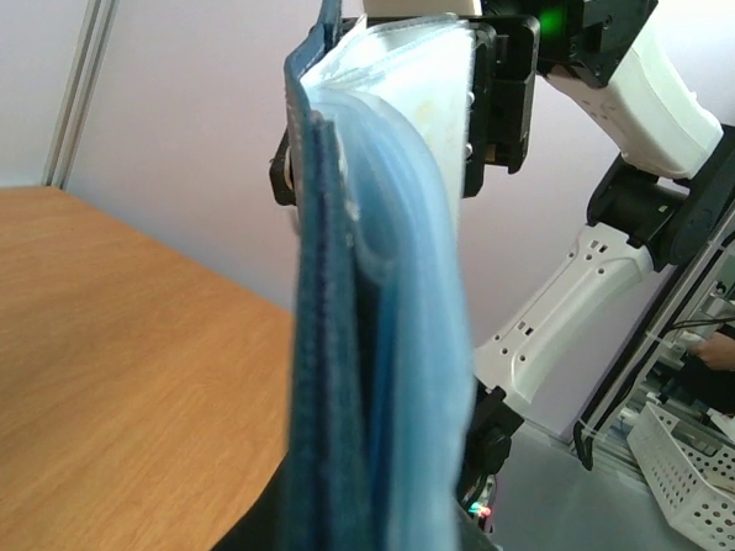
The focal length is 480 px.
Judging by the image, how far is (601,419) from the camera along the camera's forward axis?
2.523ft

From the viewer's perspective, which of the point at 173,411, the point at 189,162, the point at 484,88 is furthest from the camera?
the point at 189,162

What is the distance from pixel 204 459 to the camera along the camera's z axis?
434mm

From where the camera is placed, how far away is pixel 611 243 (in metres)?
0.454

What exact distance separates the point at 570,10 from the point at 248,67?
60.5 centimetres

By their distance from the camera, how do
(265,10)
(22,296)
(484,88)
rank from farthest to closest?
(265,10) → (22,296) → (484,88)

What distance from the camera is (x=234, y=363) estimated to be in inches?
23.31

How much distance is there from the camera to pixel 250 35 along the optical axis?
29.15 inches

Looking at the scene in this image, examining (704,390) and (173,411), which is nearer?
(173,411)

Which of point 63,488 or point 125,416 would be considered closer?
point 63,488

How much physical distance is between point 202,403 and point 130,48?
0.621 m

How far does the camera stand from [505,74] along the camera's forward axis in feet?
0.637

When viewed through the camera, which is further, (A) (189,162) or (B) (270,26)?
(A) (189,162)

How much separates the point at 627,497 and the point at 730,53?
631 millimetres

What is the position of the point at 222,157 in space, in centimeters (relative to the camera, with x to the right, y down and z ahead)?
(-24.0, -19.6, 78.8)

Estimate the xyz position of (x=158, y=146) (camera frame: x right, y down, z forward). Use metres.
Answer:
(-0.356, -0.220, 0.804)

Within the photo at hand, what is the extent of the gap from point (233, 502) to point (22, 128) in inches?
27.60

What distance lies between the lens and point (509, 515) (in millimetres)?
557

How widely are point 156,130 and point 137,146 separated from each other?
4.6cm

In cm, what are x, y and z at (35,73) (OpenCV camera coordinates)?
(-51.3, -31.2, 71.8)

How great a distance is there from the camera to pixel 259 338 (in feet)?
2.202

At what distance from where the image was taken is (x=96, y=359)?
0.485 m

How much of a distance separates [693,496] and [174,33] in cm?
102.0
